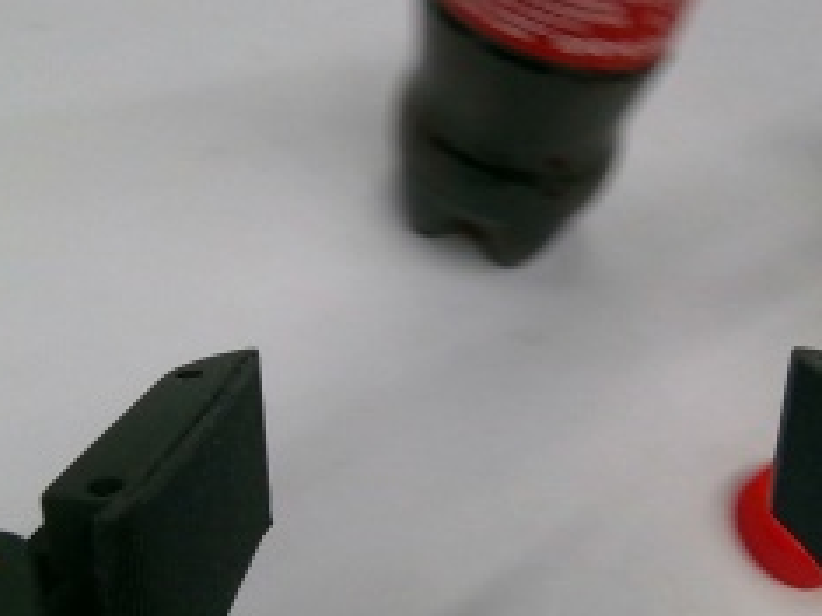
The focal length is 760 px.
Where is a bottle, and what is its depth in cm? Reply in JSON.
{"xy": [547, 40], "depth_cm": 16.1}
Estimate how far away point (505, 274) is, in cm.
21.5
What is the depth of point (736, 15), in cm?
33.1
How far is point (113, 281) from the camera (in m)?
0.183
